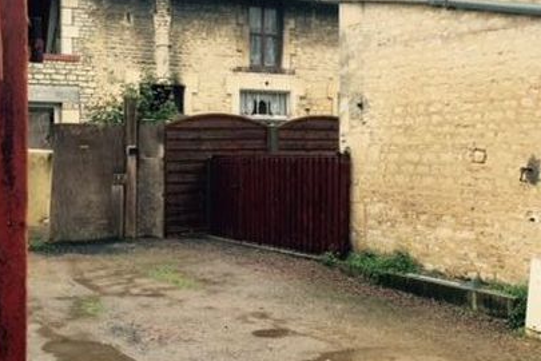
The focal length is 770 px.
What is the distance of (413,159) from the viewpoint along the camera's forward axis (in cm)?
1002

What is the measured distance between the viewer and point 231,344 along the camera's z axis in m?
7.09

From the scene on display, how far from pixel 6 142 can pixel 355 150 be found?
26.3 feet

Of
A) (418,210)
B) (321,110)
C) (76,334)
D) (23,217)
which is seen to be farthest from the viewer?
(321,110)

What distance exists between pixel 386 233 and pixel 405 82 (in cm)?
205

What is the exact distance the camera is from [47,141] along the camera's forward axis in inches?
534

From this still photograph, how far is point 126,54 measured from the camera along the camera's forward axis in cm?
1762

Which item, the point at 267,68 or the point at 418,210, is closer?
the point at 418,210

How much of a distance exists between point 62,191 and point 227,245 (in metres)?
2.90

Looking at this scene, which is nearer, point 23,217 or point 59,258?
point 23,217

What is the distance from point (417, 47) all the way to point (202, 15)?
968 centimetres

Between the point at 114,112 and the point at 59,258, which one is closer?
the point at 59,258

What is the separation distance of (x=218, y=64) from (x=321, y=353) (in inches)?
507

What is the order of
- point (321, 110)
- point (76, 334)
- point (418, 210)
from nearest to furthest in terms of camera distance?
point (76, 334), point (418, 210), point (321, 110)

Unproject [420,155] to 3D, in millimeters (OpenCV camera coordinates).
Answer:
(1917, -317, 9896)

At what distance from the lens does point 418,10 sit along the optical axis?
9.90 metres

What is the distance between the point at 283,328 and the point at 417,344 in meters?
1.33

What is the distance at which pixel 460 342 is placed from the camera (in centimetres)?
732

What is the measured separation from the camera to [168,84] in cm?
1817

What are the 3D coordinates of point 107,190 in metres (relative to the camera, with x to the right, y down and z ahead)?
(-2.80, 0.17, 13.36)

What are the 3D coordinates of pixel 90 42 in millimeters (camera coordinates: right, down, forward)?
(-4018, -3081, 17179)

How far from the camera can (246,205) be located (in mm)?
13239

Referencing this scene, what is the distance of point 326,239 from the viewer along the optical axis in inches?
448
